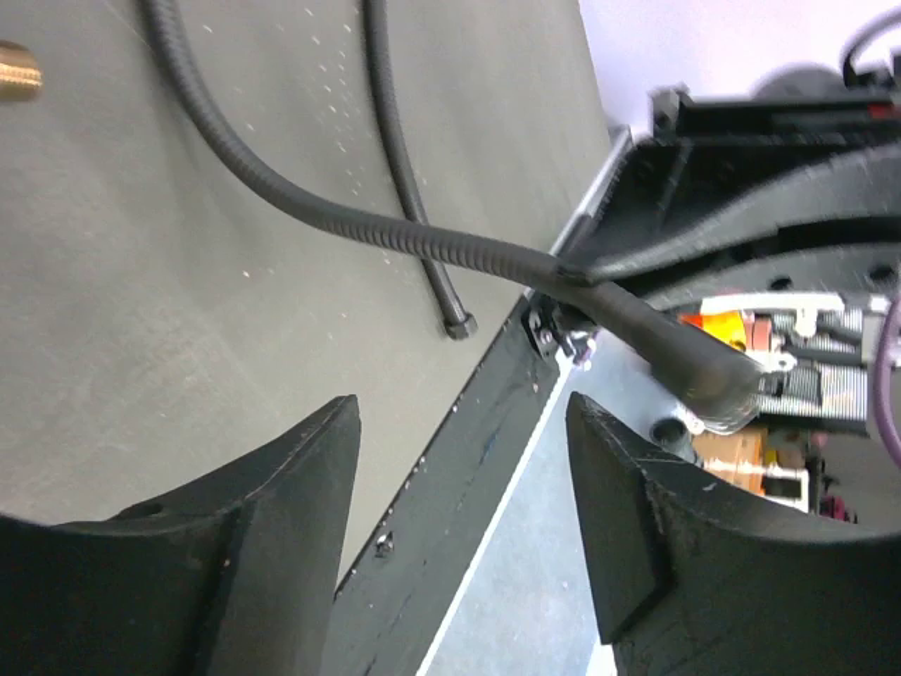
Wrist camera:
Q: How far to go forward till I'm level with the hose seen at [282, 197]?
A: ~11.9cm
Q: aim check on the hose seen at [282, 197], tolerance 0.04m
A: No
